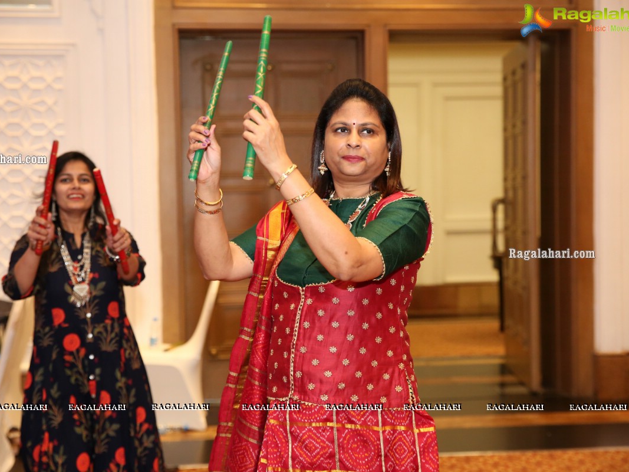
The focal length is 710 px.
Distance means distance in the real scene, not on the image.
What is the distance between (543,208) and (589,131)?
23.9 inches

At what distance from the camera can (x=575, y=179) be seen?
13.8ft

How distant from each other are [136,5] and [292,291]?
2939 mm

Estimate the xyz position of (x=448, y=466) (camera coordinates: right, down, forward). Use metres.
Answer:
(0.61, 1.05, 3.26)

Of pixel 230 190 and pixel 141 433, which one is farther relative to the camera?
pixel 230 190

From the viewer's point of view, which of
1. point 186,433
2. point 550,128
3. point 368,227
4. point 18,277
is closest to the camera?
point 368,227

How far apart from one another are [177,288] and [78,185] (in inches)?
57.6

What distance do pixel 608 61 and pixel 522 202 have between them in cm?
96

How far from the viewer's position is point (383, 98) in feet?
4.94

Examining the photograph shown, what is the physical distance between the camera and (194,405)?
3759 mm

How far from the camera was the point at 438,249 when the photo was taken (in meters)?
7.40

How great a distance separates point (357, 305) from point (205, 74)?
3.11 m

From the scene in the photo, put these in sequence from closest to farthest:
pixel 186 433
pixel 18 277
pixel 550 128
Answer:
pixel 18 277 → pixel 186 433 → pixel 550 128

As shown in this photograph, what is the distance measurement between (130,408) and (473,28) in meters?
2.86

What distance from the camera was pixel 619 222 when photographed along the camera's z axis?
422 centimetres

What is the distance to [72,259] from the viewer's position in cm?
268

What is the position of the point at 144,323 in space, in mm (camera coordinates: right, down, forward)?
(-967, 497, 4037)

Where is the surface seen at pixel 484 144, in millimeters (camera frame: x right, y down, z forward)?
(1788, -956, 7503)

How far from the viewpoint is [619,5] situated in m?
4.15

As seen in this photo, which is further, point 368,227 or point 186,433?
point 186,433

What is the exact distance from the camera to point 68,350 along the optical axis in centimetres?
260

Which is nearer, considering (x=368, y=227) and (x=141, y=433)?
(x=368, y=227)

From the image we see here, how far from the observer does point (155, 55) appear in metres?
3.97
